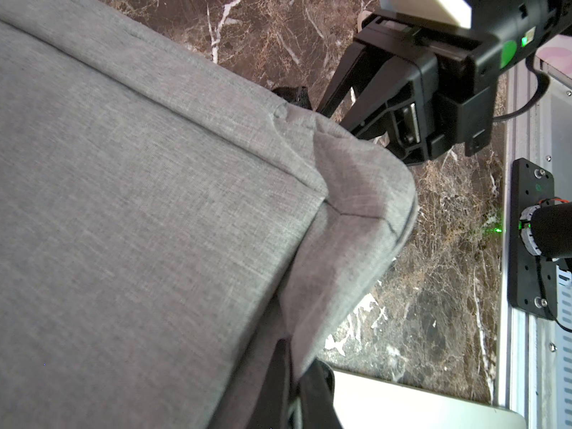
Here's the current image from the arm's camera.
Of the surface at (x=399, y=315) and the surface at (x=287, y=262), which one is farther from the camera?
surface at (x=399, y=315)
Depth estimate for the surface at (x=453, y=360), please. [inches]
10.3
Let me know the depth of the surface at (x=123, y=178). [inches]
4.4
